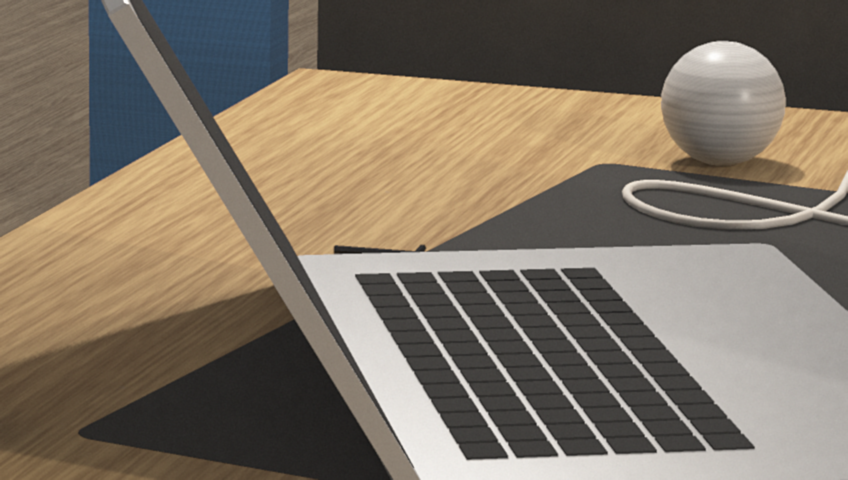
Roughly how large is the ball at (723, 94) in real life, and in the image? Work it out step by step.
True span ≈ 6.6 cm
Edge pixels: (723, 42), (723, 165)
Span in pixels = 165 − 42 = 123 px
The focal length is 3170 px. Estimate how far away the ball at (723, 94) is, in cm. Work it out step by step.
Distance = focal length × true span / span in pixels = 3170 × 6.6 / 123 = 170.1 cm
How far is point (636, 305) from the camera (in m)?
1.392
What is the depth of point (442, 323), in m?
1.354
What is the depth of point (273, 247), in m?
1.104
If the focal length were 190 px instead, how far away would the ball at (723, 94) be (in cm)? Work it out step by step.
Distance = focal length × true span / span in pixels = 190 × 6.6 / 123 = 10.2 cm
